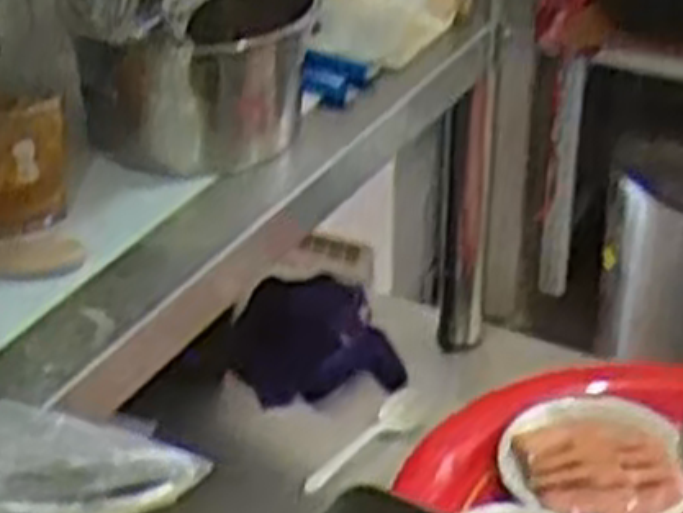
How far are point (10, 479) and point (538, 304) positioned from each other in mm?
2067

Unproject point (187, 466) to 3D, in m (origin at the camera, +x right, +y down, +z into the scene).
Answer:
(-0.067, 0.092, 0.572)

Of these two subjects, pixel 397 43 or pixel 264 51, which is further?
pixel 397 43

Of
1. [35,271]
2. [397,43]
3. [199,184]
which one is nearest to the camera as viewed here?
[35,271]

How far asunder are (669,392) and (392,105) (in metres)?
0.35

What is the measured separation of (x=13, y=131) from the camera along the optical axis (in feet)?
2.19

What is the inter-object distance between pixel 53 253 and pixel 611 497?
45.1 cm

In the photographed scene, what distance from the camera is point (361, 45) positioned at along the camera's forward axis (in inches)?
34.54

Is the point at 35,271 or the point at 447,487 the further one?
the point at 447,487

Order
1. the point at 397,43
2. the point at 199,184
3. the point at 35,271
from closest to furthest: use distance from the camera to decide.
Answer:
the point at 35,271 → the point at 199,184 → the point at 397,43

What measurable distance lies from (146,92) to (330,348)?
0.36m

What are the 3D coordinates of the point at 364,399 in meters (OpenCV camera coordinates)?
(0.018, 0.114, 1.058)

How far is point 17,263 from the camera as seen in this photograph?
0.68 meters

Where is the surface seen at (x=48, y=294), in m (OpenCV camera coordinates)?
(-0.151, 0.019, 0.666)

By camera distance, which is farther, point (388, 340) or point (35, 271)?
point (388, 340)

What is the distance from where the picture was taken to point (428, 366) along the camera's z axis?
1.10 metres

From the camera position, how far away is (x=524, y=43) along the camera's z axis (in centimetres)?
200.0

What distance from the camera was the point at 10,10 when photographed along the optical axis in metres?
0.94

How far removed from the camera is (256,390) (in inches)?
41.26

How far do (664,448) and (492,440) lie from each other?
12.5 cm

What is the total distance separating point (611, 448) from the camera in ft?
3.17

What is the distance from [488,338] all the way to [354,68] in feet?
1.14

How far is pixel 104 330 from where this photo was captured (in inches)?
25.16
